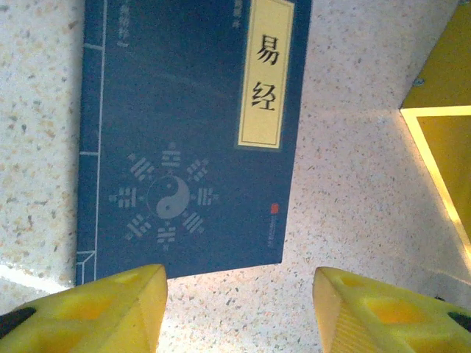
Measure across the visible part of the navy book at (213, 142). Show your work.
Real size ~ 12.8 cm
Edges: (80, 138), (295, 145)
Apparent size = sqrt((295 - 80)**2 + (145 - 138)**2) = 215 px
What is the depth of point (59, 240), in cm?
14.1
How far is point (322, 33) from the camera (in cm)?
22.0
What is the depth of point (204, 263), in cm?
17.5
